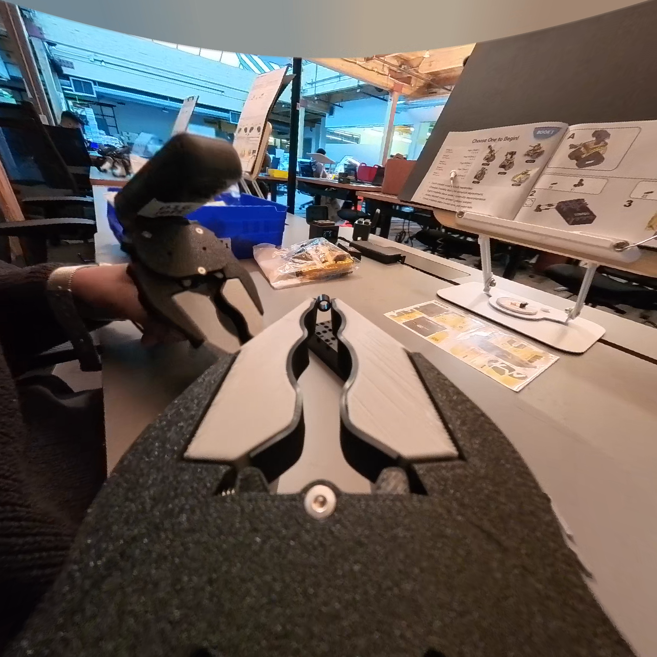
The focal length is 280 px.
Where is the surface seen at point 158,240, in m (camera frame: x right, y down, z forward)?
(-0.128, -0.067, 0.208)

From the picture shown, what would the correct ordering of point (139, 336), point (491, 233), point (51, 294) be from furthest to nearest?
point (491, 233) → point (139, 336) → point (51, 294)

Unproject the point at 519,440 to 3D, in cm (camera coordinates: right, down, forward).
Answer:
(15.9, 9.4, 23.0)

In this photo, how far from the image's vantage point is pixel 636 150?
301mm

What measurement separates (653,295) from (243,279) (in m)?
2.364

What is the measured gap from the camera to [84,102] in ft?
15.391

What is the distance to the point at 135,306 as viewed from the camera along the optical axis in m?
0.235

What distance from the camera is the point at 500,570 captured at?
44 mm

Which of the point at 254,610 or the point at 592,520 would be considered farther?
the point at 592,520

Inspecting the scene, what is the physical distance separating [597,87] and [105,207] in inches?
47.20

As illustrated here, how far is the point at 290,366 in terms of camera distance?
9.1 centimetres

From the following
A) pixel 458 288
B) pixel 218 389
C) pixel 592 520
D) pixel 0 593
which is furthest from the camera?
pixel 458 288

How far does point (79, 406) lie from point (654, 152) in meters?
0.608

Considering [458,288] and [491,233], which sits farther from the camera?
[458,288]

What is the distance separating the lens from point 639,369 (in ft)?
1.152

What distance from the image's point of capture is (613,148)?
31.5 cm

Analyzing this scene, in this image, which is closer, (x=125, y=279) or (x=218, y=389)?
(x=218, y=389)

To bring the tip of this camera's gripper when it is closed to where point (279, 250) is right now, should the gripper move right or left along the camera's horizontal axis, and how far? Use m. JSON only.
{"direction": "left", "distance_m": 0.101}

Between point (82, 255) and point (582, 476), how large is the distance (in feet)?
4.247

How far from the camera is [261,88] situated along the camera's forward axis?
1244mm

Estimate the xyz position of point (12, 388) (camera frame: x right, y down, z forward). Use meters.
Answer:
(-0.191, 0.037, 0.167)

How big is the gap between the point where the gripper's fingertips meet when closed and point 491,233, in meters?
0.364

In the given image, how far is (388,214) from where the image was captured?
2384 millimetres

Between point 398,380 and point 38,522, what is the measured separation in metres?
0.187

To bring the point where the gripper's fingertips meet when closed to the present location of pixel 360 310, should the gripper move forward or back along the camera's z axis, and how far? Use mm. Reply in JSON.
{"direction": "forward", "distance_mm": 264}

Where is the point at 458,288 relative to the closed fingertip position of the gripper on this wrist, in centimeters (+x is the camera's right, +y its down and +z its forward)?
(25.3, -6.3, 38.5)

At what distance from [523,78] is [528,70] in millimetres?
10
